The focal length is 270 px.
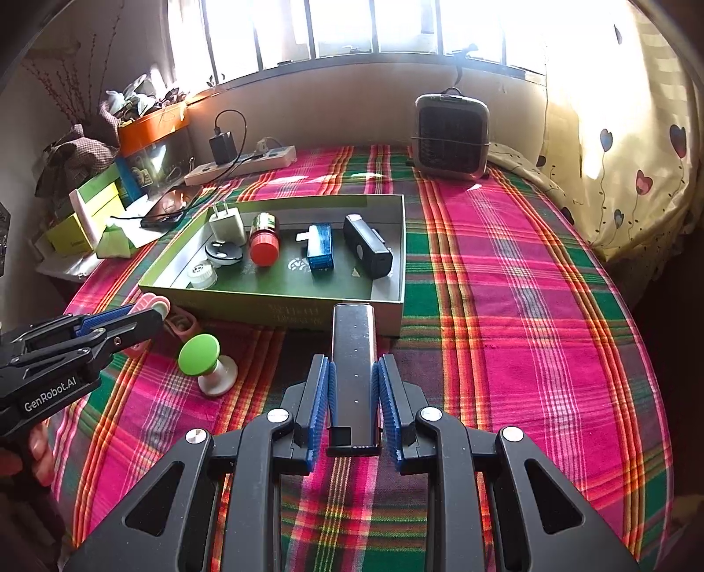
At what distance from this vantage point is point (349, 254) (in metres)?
0.252

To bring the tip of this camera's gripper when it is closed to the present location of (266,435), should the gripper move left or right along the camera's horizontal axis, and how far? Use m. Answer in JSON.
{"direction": "left", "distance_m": 0.025}

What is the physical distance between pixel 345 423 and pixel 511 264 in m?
0.219

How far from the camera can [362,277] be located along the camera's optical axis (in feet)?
0.753

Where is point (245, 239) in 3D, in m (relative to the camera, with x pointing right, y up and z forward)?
(-0.118, 0.064, 0.286)

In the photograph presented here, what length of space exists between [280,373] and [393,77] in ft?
1.930

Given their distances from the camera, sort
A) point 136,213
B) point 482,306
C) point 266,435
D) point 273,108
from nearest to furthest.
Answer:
point 266,435 → point 482,306 → point 136,213 → point 273,108

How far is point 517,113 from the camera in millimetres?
404

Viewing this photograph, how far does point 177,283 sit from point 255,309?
134 mm

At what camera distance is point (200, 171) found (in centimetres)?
48.5

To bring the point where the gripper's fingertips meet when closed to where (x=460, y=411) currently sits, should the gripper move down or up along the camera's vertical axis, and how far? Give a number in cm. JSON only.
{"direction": "down", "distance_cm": 3.4}

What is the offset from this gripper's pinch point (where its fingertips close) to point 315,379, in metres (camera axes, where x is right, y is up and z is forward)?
(-0.014, 0.005, -0.030)

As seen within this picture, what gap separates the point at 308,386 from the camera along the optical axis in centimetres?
9.5

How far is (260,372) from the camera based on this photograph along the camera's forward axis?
17.5 cm

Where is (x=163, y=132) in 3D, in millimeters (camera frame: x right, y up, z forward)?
(-465, 406, 464)

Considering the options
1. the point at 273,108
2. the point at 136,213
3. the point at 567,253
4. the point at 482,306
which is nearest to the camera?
the point at 482,306

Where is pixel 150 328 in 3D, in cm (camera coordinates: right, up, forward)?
(-12.4, -2.1, 13.4)

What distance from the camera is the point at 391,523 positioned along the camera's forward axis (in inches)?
4.02

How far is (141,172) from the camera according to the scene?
504mm

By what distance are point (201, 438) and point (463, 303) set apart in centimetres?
19.5

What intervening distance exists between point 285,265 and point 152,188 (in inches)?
23.75

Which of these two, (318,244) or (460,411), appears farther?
(318,244)

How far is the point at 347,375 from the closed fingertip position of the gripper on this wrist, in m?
0.015

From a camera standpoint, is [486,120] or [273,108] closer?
[486,120]

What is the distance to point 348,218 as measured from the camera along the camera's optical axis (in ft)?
0.803

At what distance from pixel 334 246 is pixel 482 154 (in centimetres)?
27.0

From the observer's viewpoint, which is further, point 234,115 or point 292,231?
point 234,115
